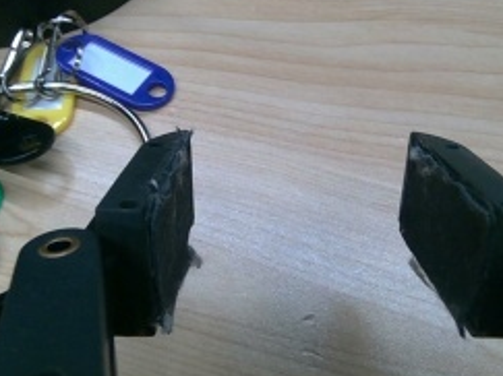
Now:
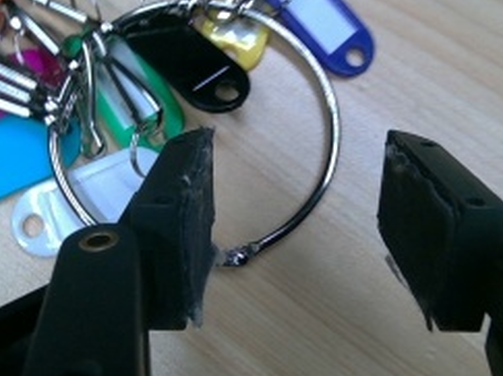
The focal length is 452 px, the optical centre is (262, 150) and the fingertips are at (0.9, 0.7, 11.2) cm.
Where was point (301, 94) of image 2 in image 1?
[113, 134]
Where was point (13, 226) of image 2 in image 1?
out of view
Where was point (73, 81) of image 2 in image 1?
out of view
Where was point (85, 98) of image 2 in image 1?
out of view
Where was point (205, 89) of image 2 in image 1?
[10, 148]
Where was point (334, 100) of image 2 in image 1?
[143, 129]
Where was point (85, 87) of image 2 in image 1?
out of view
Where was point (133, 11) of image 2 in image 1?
out of view
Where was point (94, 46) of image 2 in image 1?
out of view
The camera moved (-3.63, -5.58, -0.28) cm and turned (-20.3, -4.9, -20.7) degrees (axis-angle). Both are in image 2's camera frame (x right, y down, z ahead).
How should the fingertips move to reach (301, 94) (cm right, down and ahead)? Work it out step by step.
Match in image 1: (113, 134)
Lens distortion: small
Without the rotation = (113, 134) rotated by (20.3, 4.9, 20.7) degrees = (188, -80)
Parallax in y = -80 − 94 = -174 px
Pixels from centre = -80 − 150 = -230 px
Depth = (focal length × move down − pixels from centre × move ahead) ÷ parallax = (452 × (-5.58) − (-230) × (-0.28)) ÷ (-174) = (-2522.16 − 64.4) ÷ (-174) = -2586.56 ÷ (-174) = 14.9 cm
Right of the camera = (x − centre x) × depth ÷ focal length = (301 − 262) × 14.9 ÷ 452 = 1.3 cm
Down from the camera = (y − centre y) × depth ÷ focal length = (94 − 150) × 14.9 ÷ 452 = -1.8 cm
Offset = (right, down, depth) − fingertips = (1.3, -1.8, 14.9) − (0.9, 0.7, 11.2) = (0.4, -2.5, 3.7) cm
Between the fingers? no
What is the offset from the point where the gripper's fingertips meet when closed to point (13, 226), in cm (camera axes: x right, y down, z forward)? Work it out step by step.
Match in image 1: out of view, so can't triangulate
Depth by eye ≈ 12.8 cm
Right of the camera = (x − centre x) × depth ÷ focal length = (13 − 262) × 12.8 ÷ 452 = -7.1 cm
Down from the camera = (y − centre y) × depth ÷ focal length = (226 − 150) × 12.8 ÷ 452 = 2.2 cm
Offset = (right, down, depth) − fingertips = (-7.1, 2.2, 12.8) − (0.9, 0.7, 11.2) = (-8.0, 1.5, 1.6) cm
Between the fingers? no
